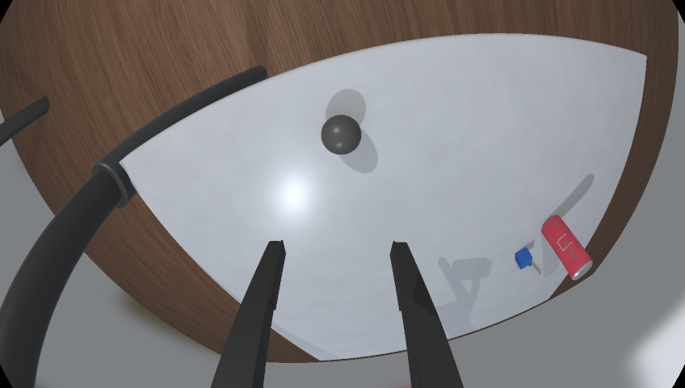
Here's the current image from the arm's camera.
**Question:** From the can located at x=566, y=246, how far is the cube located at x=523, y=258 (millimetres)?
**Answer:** Around 108 mm

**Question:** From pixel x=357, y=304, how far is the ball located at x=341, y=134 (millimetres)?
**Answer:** Around 398 mm

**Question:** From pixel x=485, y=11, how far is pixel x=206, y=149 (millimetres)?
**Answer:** Around 1357 mm

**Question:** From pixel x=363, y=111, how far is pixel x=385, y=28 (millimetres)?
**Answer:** Around 961 mm

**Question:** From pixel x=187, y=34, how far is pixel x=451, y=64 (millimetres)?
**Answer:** Around 1275 mm

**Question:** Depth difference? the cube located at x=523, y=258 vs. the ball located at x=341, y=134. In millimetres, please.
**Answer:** Around 179 mm

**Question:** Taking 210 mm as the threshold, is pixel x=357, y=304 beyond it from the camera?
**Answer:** Yes

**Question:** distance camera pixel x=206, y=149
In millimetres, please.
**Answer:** Around 250 mm

